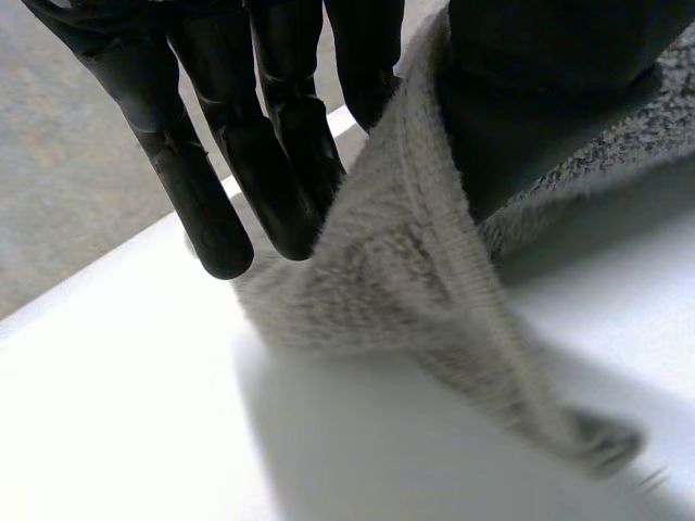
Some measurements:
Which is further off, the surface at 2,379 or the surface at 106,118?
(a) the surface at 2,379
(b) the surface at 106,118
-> (b) the surface at 106,118
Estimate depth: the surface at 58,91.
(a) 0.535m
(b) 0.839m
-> (a) 0.535m
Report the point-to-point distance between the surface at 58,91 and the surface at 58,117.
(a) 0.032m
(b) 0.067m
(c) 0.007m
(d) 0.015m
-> (a) 0.032m
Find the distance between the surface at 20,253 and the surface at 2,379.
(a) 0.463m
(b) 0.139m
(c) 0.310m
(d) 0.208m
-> (c) 0.310m
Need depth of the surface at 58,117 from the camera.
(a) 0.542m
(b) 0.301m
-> (a) 0.542m
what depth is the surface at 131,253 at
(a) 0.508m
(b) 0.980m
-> (a) 0.508m
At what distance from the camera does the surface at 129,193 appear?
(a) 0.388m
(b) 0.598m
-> (b) 0.598m
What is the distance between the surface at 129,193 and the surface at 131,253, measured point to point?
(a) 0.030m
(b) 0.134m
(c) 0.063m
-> (b) 0.134m
